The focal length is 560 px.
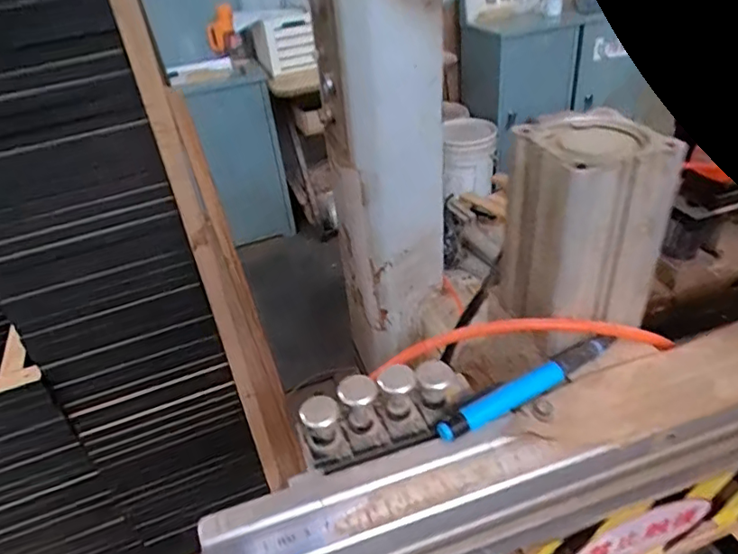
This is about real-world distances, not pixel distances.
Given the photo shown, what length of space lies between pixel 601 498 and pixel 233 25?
236.7 cm

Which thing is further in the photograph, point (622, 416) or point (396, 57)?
point (396, 57)

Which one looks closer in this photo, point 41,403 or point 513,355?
point 513,355

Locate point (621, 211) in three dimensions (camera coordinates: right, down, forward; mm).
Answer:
(128, -33, 282)

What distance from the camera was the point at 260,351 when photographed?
68.1cm

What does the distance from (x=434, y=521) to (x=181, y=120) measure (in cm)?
33.4

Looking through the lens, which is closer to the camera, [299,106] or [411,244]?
[411,244]

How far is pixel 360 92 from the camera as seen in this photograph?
74.8cm

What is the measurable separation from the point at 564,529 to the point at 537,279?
0.15m

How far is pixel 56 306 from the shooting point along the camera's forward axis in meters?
0.58

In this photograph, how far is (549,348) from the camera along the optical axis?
1.074 feet

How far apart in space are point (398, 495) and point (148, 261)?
1.357 feet

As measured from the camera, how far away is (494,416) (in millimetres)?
295

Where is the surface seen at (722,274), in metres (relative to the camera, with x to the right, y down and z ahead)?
(0.444, -0.003, 0.698)

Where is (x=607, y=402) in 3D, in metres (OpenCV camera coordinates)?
(0.129, 0.068, 0.300)

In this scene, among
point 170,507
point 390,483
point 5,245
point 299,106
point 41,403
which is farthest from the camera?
point 299,106

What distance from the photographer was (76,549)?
2.523 feet

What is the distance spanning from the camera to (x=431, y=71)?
2.392 feet

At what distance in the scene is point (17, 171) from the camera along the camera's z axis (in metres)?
0.51

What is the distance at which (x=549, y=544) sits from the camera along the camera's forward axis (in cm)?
33.2

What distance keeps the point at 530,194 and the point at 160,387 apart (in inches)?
21.03

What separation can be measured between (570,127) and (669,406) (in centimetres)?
16.1

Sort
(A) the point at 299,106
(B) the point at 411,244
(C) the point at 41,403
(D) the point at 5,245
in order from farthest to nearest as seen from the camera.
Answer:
1. (A) the point at 299,106
2. (B) the point at 411,244
3. (C) the point at 41,403
4. (D) the point at 5,245
